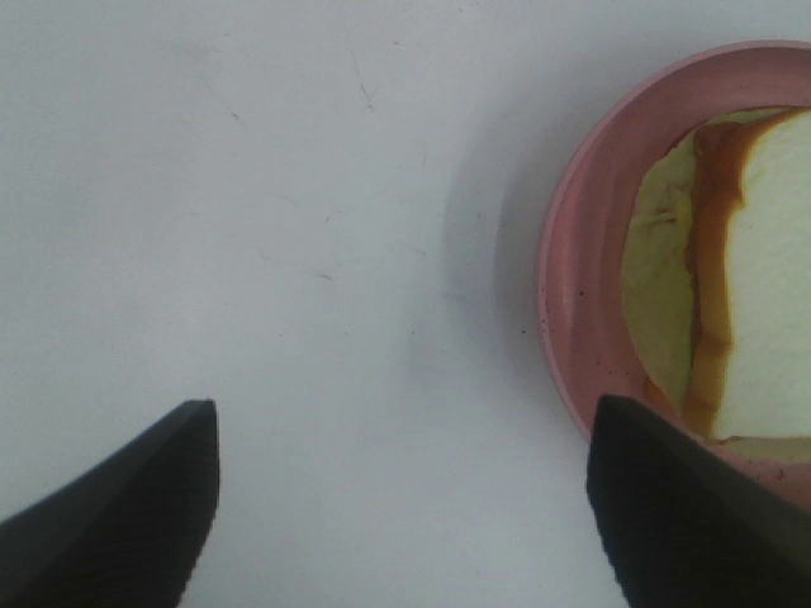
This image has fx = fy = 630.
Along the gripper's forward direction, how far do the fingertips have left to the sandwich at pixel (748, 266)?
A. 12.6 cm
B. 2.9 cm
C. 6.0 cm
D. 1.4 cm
A
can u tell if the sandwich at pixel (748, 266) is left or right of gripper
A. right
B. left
A
